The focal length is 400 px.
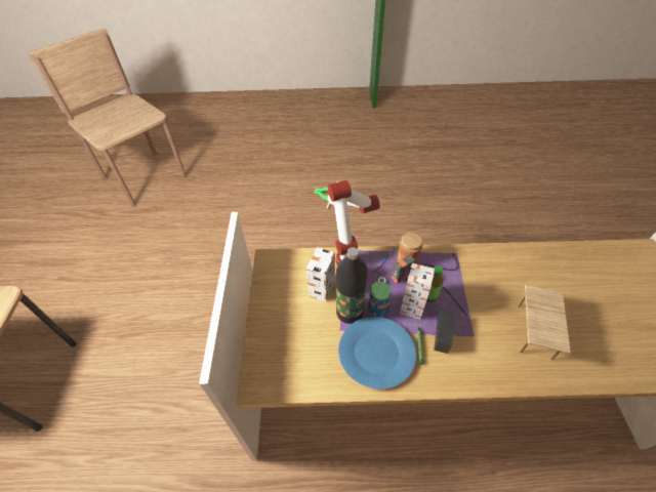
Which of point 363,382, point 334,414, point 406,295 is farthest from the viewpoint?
point 334,414

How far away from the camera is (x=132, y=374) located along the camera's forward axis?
1.809 m

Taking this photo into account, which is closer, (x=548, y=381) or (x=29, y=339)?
(x=548, y=381)

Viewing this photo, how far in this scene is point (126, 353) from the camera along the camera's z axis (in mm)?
1878

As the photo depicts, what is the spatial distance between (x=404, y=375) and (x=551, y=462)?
0.908m

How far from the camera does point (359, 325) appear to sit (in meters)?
1.253

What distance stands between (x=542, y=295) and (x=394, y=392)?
548 mm

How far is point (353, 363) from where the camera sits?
1.176 metres

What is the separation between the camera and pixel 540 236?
7.600 ft

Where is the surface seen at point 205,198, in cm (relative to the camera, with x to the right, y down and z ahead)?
(-79.2, -30.8, 256.6)

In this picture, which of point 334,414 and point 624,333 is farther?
point 334,414

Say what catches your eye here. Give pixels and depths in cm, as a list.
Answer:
- bottle [351,287]: 111.4 cm
- box [402,269]: 131.5 cm
- jar [410,246]: 133.5 cm

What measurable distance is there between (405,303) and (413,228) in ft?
3.928

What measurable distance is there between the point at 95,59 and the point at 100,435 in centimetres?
200.2

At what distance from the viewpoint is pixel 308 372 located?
1.171 m

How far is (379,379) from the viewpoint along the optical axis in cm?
114.1

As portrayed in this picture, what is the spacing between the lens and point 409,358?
118.1cm

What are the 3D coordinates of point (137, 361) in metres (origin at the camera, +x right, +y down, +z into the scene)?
(-0.886, 0.538, 1.850)
